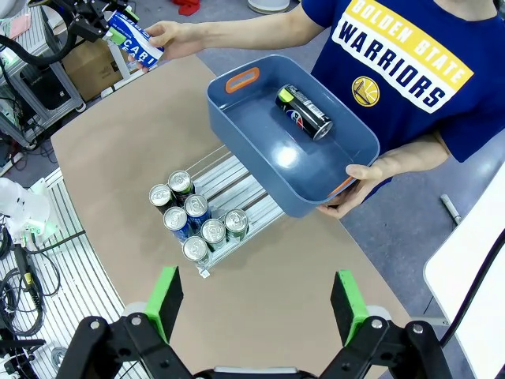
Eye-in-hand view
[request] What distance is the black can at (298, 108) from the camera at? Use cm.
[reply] The black can at (298, 108) sits about 50.9 centimeters away.
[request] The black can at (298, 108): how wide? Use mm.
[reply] Approximately 50 millimeters.
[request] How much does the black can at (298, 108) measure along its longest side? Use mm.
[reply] Around 122 millimeters long.
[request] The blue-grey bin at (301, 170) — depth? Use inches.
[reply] I'd say 20.3 inches.
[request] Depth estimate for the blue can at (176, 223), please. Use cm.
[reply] Estimated at 58.3 centimeters.
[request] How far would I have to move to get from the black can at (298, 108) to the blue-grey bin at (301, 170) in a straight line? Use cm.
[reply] My estimate is 11.6 centimeters.
